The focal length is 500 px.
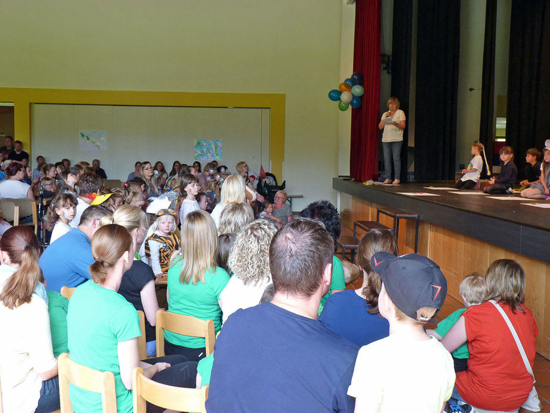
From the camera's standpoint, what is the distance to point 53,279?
2988 millimetres

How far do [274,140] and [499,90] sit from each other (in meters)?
5.23

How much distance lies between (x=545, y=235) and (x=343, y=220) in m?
7.73

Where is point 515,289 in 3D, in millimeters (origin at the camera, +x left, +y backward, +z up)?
(-1176, -2432, -404)

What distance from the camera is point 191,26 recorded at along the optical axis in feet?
39.0

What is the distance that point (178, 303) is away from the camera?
265cm

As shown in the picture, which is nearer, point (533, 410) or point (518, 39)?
point (533, 410)

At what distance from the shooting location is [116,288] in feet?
6.73

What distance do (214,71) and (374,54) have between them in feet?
13.9

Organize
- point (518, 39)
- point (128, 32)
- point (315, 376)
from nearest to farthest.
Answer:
point (315, 376), point (518, 39), point (128, 32)

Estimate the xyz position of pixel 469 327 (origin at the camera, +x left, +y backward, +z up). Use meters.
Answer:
(-0.95, -2.43, -0.59)

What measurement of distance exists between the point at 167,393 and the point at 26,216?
5860 mm

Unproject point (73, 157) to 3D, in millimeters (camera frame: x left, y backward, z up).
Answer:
(4894, -12094, 1186)

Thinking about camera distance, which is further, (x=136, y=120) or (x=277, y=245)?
(x=136, y=120)

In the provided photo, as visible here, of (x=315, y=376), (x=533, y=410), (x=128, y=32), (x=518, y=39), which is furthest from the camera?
(x=128, y=32)

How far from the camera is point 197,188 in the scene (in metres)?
5.32

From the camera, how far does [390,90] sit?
1081cm

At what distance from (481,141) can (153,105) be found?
749 cm

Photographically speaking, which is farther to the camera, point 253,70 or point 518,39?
point 253,70

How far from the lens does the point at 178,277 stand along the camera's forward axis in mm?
2645

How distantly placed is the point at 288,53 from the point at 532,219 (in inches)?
360

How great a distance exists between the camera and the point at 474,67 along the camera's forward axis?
36.7ft

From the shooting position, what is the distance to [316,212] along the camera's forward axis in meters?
3.63
